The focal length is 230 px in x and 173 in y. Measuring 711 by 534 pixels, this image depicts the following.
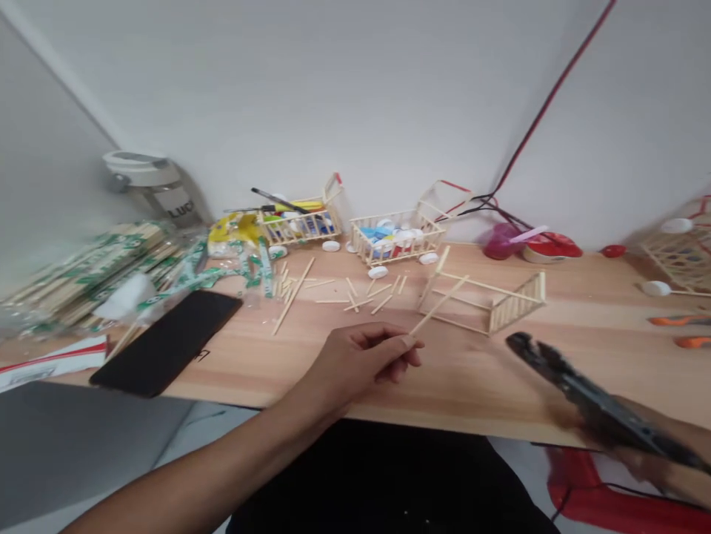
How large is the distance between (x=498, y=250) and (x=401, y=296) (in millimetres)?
224

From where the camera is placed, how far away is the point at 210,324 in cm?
33.1

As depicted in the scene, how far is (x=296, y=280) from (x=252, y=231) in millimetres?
156

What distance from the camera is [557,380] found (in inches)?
7.53

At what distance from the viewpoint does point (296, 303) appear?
0.351 m

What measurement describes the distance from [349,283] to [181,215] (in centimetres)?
34.6

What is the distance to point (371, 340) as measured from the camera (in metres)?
0.234

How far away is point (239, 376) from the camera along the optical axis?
0.259 metres

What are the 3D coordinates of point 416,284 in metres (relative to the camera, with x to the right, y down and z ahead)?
(0.100, 0.038, 0.382)

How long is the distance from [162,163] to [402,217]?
39.4 centimetres

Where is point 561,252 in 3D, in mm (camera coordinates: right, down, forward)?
(391, -37, 437)

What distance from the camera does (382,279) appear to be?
39.1cm

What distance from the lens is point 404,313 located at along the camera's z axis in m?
0.338

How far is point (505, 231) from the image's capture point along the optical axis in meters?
0.428

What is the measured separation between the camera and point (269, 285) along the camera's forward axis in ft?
1.224

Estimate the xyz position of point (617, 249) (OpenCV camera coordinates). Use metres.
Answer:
(0.501, -0.045, 0.439)

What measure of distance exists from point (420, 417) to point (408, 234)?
310mm

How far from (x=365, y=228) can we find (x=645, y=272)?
50.2cm
